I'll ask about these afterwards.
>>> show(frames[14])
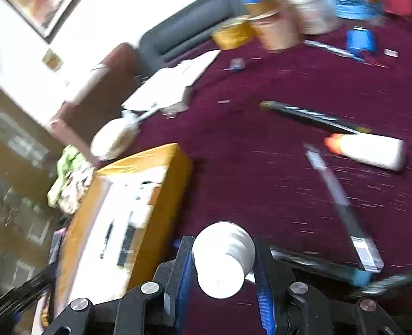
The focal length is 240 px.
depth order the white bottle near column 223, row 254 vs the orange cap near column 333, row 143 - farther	orange cap
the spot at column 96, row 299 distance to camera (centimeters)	28.8
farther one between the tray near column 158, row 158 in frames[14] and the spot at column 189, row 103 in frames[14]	spot at column 189, row 103 in frames[14]
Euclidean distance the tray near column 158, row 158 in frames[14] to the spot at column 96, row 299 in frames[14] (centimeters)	24.0
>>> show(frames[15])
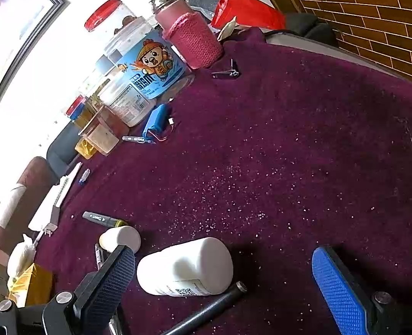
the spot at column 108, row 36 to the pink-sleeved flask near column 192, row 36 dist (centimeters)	15.9
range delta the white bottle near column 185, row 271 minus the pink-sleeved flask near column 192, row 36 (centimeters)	-26.9
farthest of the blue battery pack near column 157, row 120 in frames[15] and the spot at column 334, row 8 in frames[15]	spot at column 334, row 8 in frames[15]
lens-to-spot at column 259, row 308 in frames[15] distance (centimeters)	11.3
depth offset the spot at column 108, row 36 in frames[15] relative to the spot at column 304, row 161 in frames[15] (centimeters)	20.4
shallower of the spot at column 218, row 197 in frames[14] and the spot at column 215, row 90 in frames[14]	spot at column 218, row 197 in frames[14]
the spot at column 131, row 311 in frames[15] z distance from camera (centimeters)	16.8
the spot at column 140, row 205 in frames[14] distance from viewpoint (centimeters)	35.1
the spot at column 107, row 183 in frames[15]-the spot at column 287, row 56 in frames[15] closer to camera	spot at column 287, row 56 in frames[15]
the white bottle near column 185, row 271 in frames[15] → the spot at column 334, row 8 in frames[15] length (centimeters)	109.6
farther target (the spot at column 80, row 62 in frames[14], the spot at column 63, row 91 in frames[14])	spot at column 63, row 91 in frames[14]
